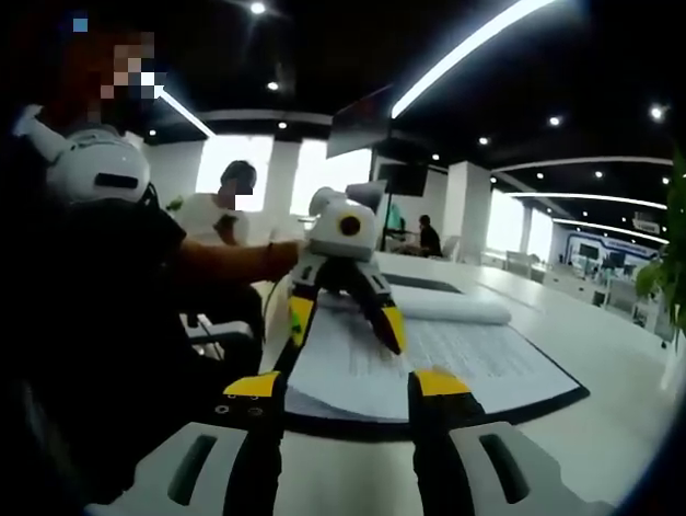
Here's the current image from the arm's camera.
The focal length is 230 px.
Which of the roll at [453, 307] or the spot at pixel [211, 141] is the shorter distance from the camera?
roll at [453, 307]
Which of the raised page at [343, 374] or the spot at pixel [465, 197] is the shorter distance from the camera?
raised page at [343, 374]
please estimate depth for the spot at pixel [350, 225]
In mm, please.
263
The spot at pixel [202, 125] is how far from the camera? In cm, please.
340.8
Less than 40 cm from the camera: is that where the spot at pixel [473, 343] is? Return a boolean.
True
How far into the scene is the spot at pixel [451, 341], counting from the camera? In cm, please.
24.4
